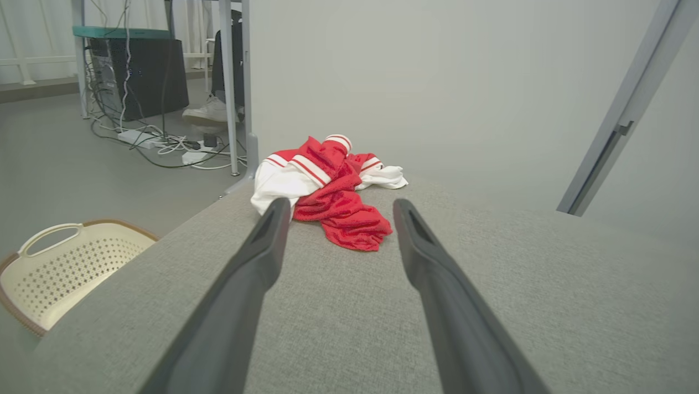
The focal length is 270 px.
1. Compute the depth of the point at (346, 270) in camera coordinates.
Approx. 0.271m.
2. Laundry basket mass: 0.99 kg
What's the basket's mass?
The basket's mass is 0.99 kg.
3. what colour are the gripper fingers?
Dark grey
4. Need to know the nearer one: the point at (51, 52) or the point seen at (209, 113).
The point seen at (209, 113).
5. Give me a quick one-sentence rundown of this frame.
A two-finger gripper points at a crumpled red and white garment on a grey surface, with a plastic basket at the left and cables and computer gear on the floor behind.
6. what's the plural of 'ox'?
The plural of 'ox' is 'oxen'.
7. which one is more distant the point at (529, 102) or the point at (310, 61)
The point at (310, 61).
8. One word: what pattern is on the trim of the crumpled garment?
Stripes
